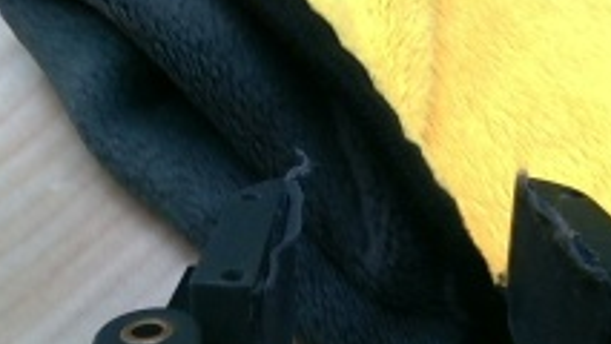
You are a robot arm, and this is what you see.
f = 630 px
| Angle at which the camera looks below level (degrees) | 56 |
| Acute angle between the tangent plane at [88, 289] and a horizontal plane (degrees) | 0 |
